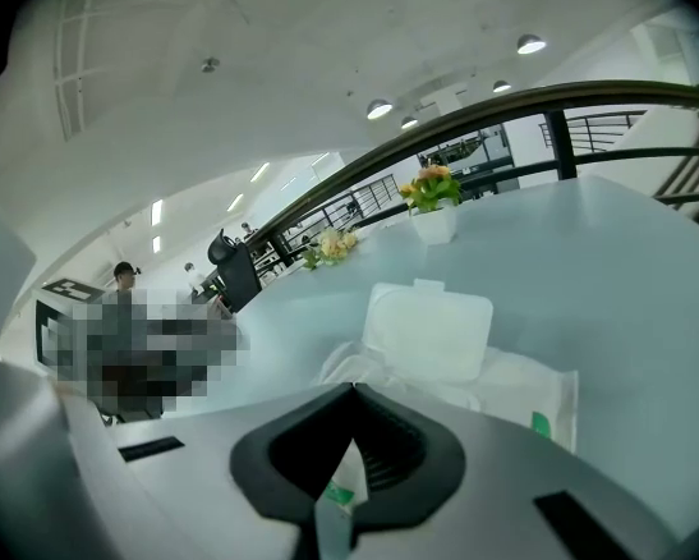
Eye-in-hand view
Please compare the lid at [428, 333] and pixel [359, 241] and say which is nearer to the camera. lid at [428, 333]
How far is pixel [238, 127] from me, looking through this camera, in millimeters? 2301
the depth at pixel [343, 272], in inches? 19
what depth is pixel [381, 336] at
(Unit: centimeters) 14
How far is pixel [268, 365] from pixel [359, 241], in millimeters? 495
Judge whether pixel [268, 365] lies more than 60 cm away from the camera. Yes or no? No.
